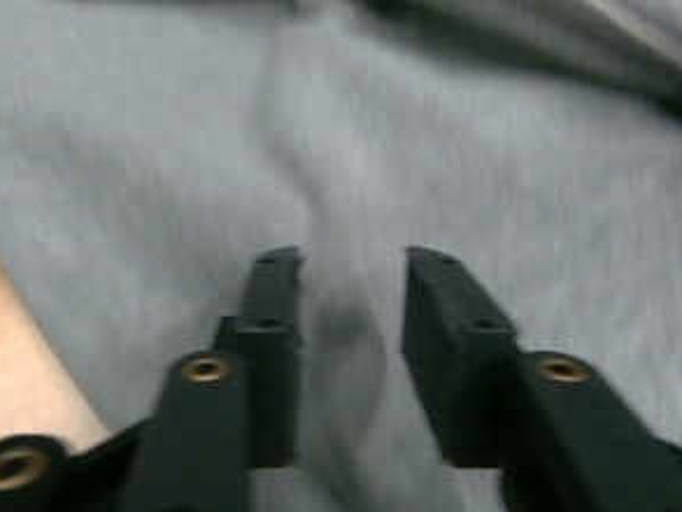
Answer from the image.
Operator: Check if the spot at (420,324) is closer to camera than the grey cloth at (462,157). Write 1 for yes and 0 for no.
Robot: 1
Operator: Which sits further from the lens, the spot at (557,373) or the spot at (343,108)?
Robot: the spot at (343,108)
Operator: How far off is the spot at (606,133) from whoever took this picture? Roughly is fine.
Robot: 18 centimeters
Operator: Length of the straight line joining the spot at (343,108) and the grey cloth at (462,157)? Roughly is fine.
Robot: 4 centimeters
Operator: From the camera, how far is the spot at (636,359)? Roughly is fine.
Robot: 13 centimeters
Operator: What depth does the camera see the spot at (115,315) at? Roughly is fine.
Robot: 11 centimeters
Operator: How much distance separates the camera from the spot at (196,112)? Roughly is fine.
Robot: 16 centimeters
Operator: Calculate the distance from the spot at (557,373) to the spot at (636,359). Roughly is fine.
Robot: 7 centimeters
